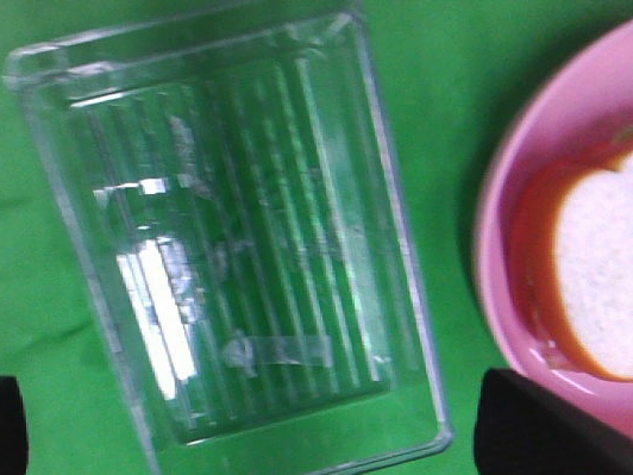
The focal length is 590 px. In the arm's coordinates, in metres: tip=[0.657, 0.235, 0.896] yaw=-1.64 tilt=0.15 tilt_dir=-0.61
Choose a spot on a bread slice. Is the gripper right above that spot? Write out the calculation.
Bread slice: pixel (570, 252)
Spot straight below the gripper: (216, 245)
Offset right in the image ≈ 0.145 m
Offset up in the image ≈ 0.008 m
Image right, in the arm's axes = (cos(yaw), sin(yaw)) = (cos(-1.64), sin(-1.64)) = (-0.069, -0.998)
Image up, in the arm's axes = (-sin(yaw), cos(yaw)) = (0.998, -0.069)
Move = offset right * image right + offset up * image up = 0.145 * (-0.069, -0.998) + 0.008 * (0.998, -0.069) = (-0.002, -0.145) m
New position = tip + move = (0.657, 0.235) + (-0.002, -0.145) = (0.655, 0.090) m
Distance to move = sqrt((-0.002)^2 + (-0.145)^2) = 0.145 m
Lined up (within 0.02 m)? 0.145 >= 0.02, so no
